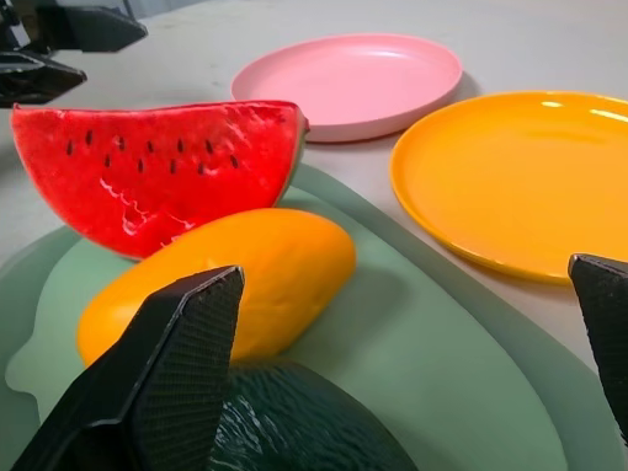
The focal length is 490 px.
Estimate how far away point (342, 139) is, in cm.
34.1
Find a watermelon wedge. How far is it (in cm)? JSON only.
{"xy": [134, 178], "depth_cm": 24.1}
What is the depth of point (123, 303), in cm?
16.6
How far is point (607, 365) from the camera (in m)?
0.09
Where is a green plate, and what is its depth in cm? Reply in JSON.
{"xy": [454, 465], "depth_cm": 16.7}
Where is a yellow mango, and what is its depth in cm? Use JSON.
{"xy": [296, 256], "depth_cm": 19.0}
